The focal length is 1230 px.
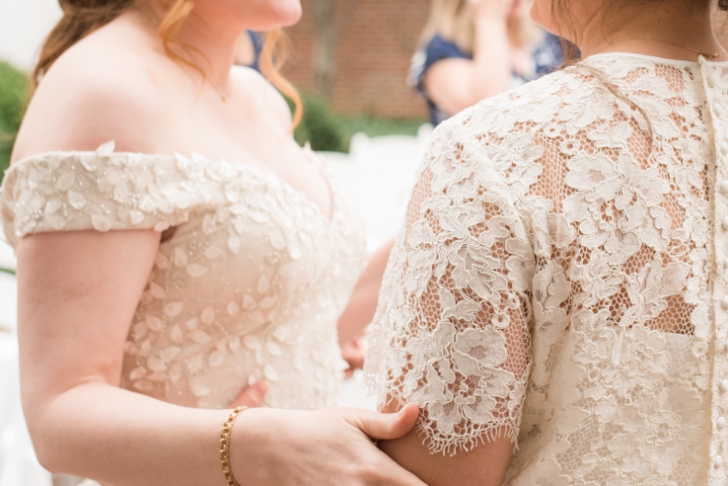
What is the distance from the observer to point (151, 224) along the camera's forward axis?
1.72 m

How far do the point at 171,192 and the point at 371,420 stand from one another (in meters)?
0.56

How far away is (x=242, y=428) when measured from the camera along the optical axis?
149 cm

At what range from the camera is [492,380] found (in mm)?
1271

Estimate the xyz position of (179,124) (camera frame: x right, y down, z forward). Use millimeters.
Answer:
(-276, -177, 1855)

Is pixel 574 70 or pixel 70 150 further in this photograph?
pixel 70 150

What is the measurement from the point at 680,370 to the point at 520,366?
18cm

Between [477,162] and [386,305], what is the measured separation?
209 mm

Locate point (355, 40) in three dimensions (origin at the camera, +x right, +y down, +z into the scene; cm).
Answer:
(-12, -282, 1707)

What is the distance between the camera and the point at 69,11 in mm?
2028

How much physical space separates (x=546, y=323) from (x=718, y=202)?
0.75 feet

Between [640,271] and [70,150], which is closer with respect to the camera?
[640,271]

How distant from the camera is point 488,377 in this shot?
4.16 ft

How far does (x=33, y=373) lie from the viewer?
1668 mm

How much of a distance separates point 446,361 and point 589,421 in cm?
17

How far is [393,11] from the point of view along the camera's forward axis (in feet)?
55.3

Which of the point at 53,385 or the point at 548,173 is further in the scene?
the point at 53,385

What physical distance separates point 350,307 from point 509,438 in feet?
3.61

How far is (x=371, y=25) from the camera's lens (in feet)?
55.7

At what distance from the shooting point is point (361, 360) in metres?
2.28

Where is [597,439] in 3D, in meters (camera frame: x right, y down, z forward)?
(0.25, 0.21, 1.32)
